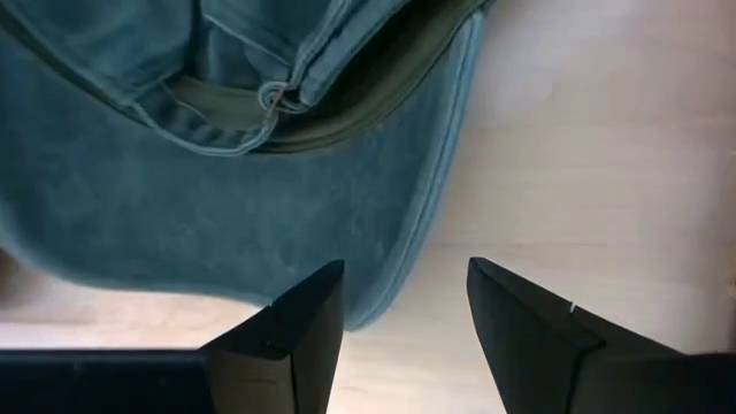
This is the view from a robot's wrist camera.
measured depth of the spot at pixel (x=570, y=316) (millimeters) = 68
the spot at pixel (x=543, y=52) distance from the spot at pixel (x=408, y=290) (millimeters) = 110
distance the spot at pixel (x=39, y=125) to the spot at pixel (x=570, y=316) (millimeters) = 188
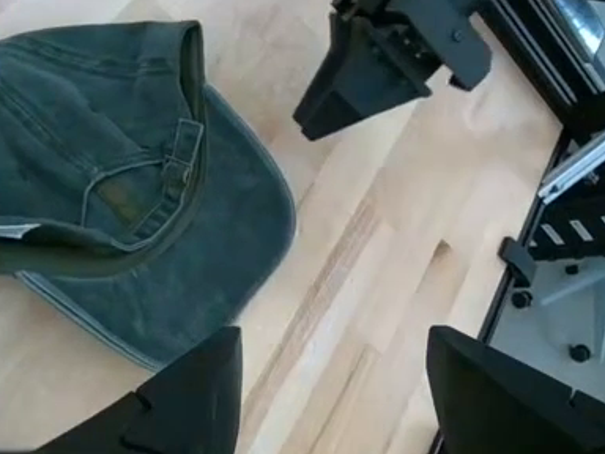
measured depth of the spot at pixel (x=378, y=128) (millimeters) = 476
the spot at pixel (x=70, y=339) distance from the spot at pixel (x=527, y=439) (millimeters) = 300
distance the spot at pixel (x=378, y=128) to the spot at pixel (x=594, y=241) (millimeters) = 460
